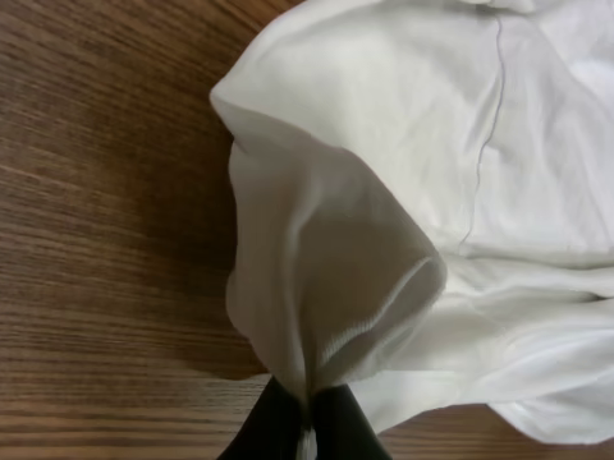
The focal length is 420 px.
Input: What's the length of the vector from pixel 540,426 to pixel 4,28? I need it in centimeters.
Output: Roughly 33.6 centimeters
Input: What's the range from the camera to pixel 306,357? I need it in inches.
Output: Roughly 3.4 inches
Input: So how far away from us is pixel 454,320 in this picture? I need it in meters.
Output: Roughly 0.186 meters
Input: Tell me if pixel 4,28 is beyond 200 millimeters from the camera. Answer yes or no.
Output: No
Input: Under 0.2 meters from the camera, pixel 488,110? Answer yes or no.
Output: Yes
